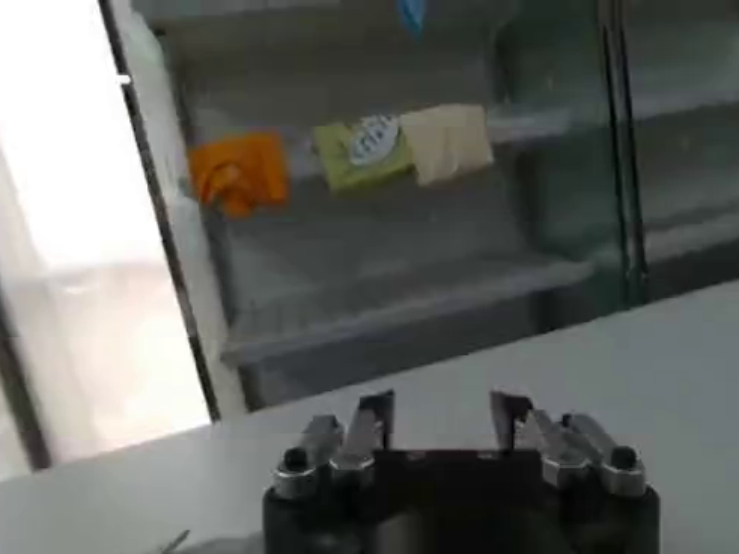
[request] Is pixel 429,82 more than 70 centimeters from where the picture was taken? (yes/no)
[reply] yes
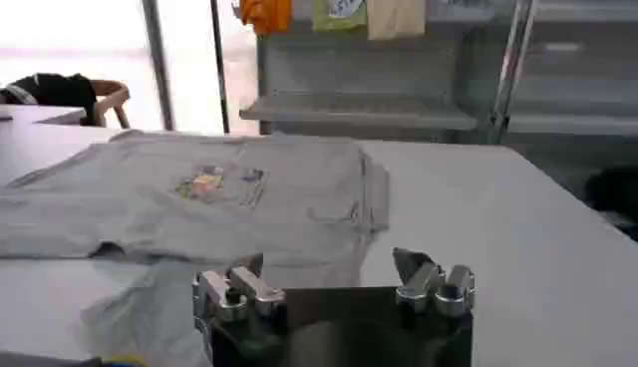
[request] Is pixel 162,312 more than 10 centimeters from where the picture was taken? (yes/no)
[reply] yes
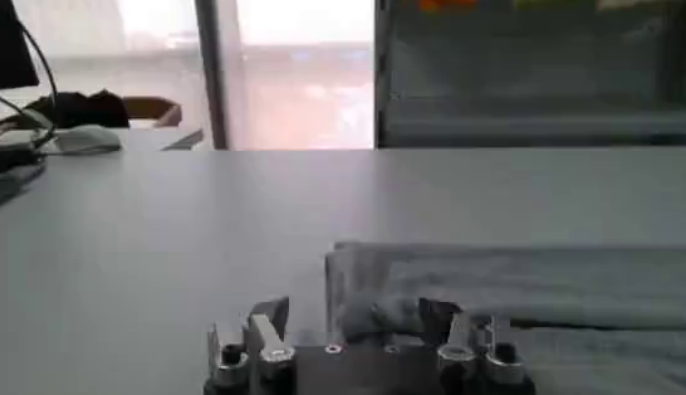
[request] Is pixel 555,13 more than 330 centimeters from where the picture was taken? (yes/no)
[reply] no
